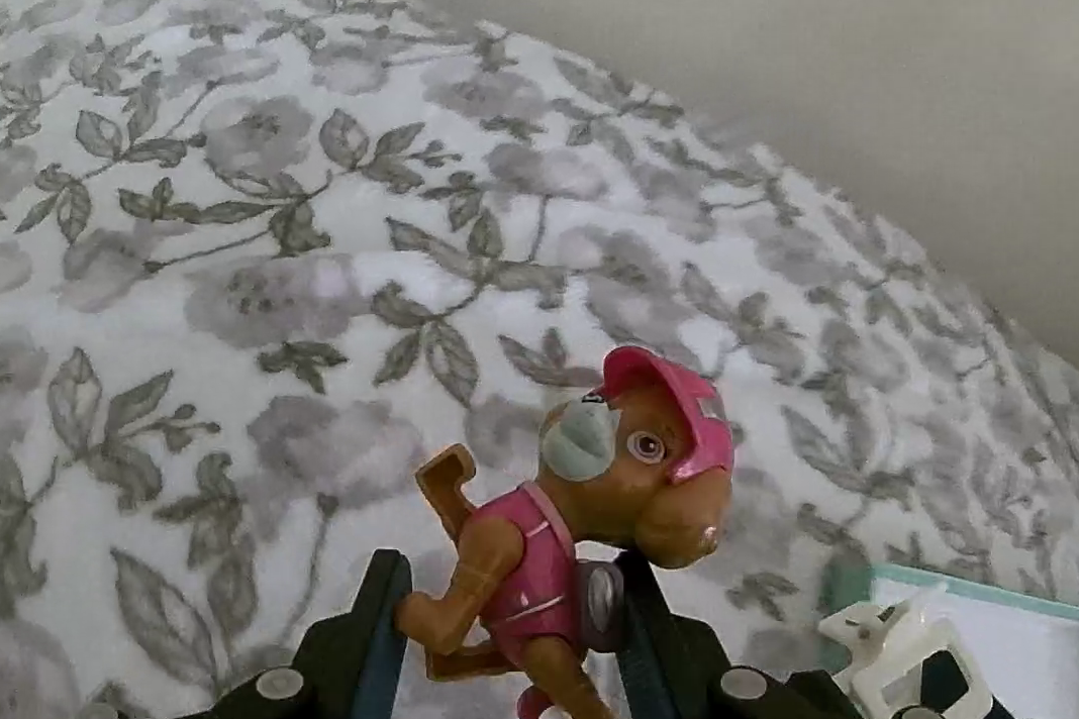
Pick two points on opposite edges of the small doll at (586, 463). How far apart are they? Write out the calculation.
Real span: about 7.1 cm
Edge pixels: (487, 675), (641, 348)
Apparent span = sqrt((641 - 487)^2 + (675 - 348)^2) = 361 px
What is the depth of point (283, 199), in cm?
27.4
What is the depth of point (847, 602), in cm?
23.0
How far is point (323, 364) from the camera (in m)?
0.240
